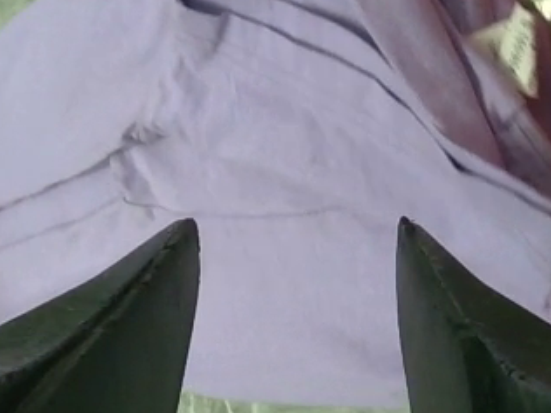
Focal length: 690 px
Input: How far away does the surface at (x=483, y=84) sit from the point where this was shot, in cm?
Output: 19.9 cm
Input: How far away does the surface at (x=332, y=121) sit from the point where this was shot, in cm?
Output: 25.6 cm
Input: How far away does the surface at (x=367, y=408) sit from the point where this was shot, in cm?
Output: 29.2 cm
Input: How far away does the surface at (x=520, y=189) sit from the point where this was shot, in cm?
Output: 18.6 cm
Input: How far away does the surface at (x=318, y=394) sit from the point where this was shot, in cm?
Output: 31.1 cm
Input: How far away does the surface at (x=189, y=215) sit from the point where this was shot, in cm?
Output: 34.6 cm
